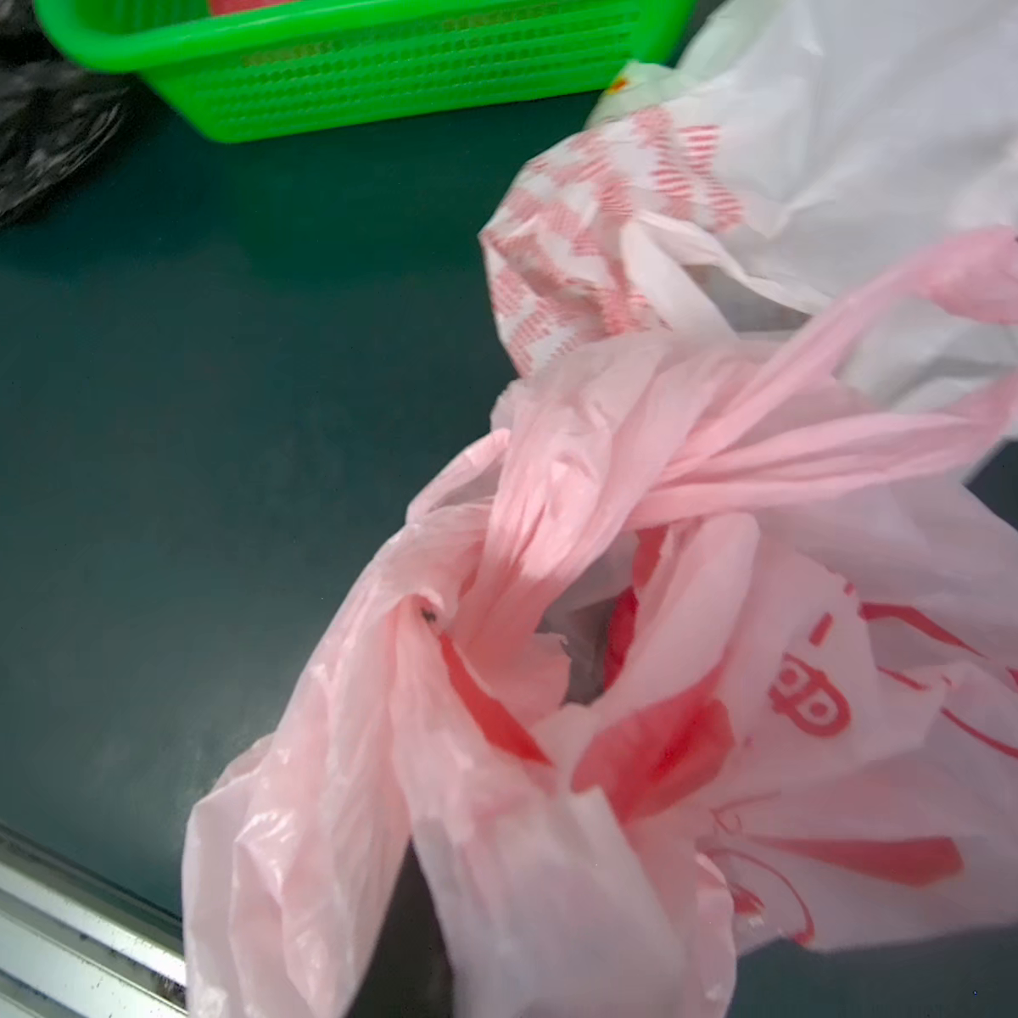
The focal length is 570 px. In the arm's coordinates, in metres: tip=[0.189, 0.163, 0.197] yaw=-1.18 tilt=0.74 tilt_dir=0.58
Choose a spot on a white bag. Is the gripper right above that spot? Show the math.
White bag: at (889, 125)
Going straight down, the gripper lands at: (505, 723)
Error right in the picture ≈ 0.166 m
Error up in the picture ≈ 0.226 m
Picture right, in the arm's axes = (cos(yaw), sin(yaw)) = (cos(-1.18), sin(-1.18)) = (0.381, -0.925)
Picture up, in the arm's axes = (-sin(yaw), cos(yaw)) = (0.925, 0.381)
Move = error right × picture right + error up × picture up = 0.166 × (0.381, -0.925) + 0.226 × (0.925, 0.381) = (0.272, -0.067) m
Goal = tip + move = (0.189, 0.163) + (0.272, -0.067) = (0.461, 0.096) m
Length of the move = √(0.272² + (-0.067)²) = 0.280 m
Lined up (within 0.02 m)? 0.280 ≥ 0.02, so no
